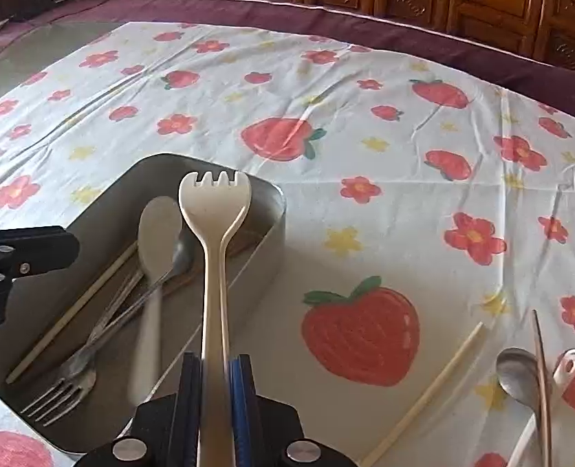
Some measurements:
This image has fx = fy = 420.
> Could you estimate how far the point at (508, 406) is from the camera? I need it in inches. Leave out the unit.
9.1
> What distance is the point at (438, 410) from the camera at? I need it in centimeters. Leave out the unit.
23.0
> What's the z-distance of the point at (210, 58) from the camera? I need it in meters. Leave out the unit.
0.572
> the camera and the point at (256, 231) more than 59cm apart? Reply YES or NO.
NO
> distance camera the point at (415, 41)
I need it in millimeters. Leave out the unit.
961
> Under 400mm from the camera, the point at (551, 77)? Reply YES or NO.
NO
